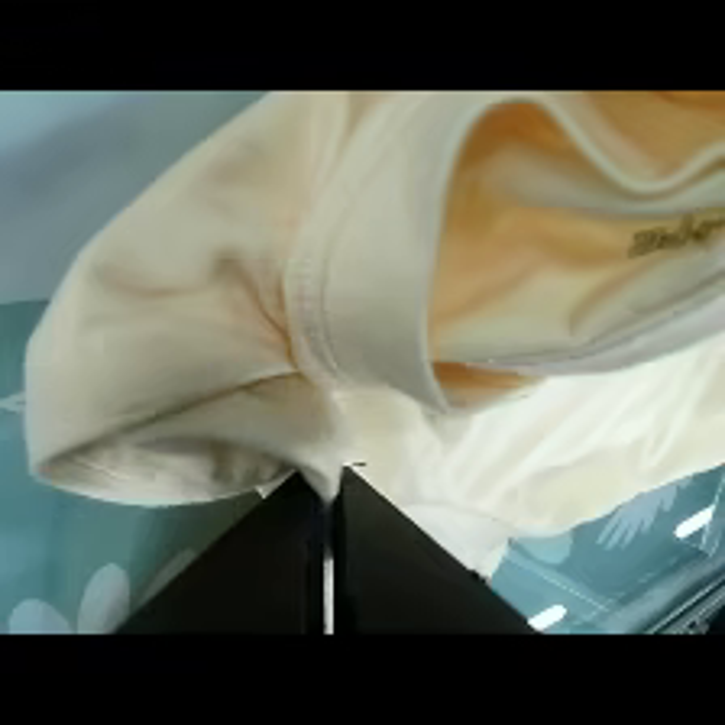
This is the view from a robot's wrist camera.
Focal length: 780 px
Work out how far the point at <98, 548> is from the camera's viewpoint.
Roughly 18.8 centimetres.

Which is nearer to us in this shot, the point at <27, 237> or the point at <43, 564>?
The closer one is the point at <27, 237>.

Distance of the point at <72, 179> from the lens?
Somewhere near 14.1 centimetres.

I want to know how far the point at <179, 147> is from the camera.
That's 15.1 centimetres.

